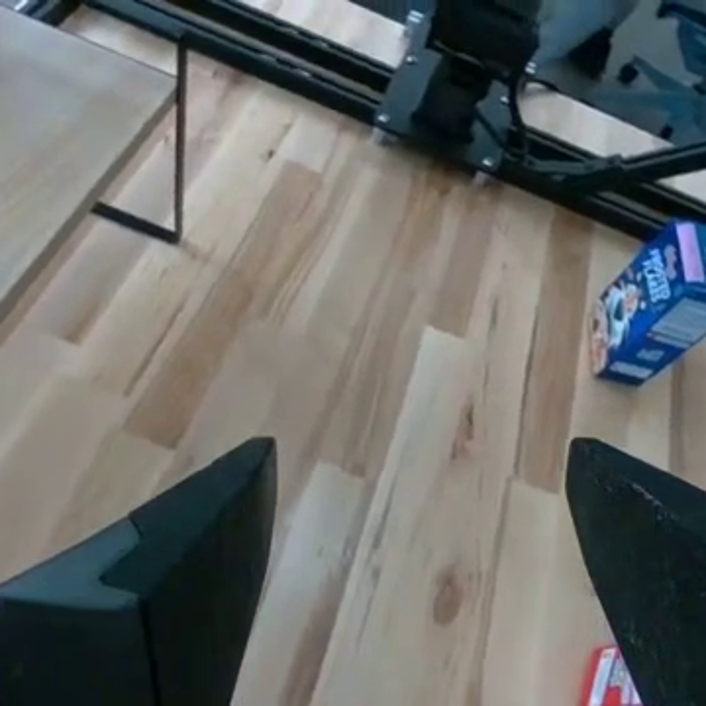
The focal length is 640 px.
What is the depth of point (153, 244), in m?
0.487
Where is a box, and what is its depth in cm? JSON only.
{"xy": [667, 302], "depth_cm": 45.4}
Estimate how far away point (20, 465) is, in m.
0.382
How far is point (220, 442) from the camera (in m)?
0.423
